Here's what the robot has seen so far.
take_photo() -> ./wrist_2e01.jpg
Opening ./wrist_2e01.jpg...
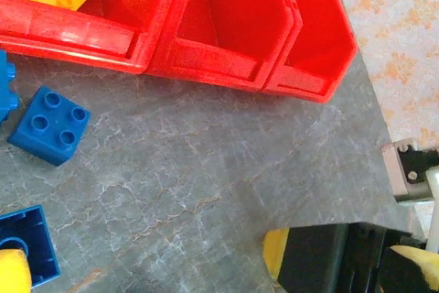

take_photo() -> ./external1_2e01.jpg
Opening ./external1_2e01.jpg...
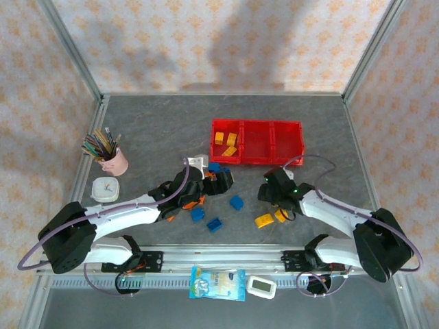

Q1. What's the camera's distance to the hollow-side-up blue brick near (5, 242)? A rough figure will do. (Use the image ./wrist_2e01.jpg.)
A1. About 15 centimeters

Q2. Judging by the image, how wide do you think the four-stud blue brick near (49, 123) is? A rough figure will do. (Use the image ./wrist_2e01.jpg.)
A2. About 3 centimeters

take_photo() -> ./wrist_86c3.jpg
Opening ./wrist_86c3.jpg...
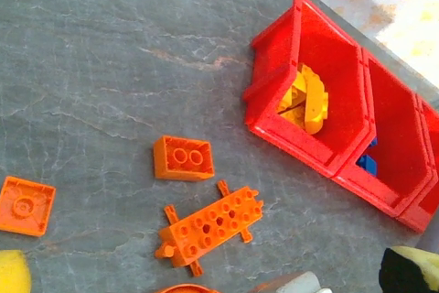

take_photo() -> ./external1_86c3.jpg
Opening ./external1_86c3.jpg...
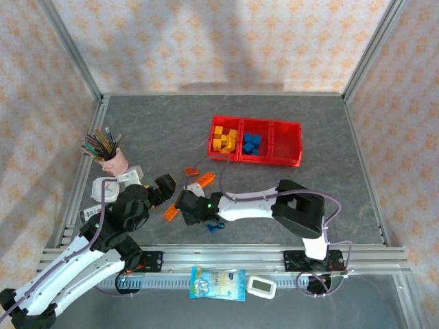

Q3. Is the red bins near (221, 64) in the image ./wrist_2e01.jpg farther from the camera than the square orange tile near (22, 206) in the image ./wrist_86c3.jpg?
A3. Yes

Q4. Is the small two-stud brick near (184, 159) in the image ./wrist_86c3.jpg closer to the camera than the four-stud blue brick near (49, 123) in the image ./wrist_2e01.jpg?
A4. No

